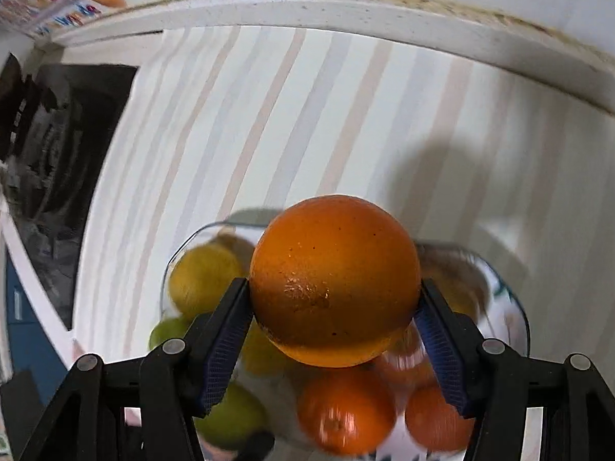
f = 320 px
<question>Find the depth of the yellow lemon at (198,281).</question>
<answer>18.0 cm</answer>
